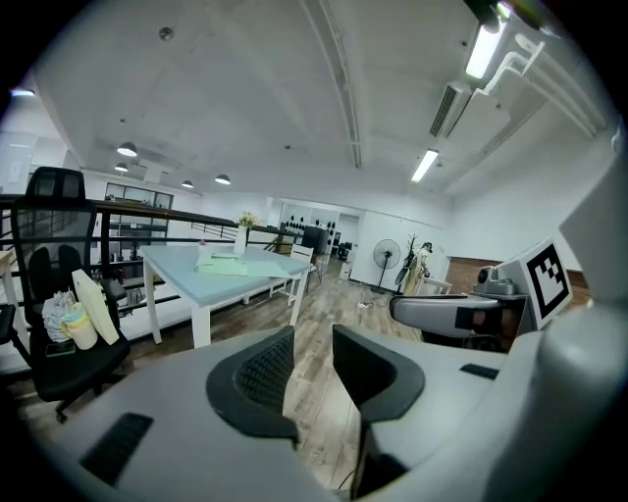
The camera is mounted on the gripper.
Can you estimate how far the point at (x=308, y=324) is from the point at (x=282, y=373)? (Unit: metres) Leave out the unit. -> 1.78
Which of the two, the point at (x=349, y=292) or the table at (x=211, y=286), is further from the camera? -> point at (x=349, y=292)
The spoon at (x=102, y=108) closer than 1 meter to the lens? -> Not in this picture.
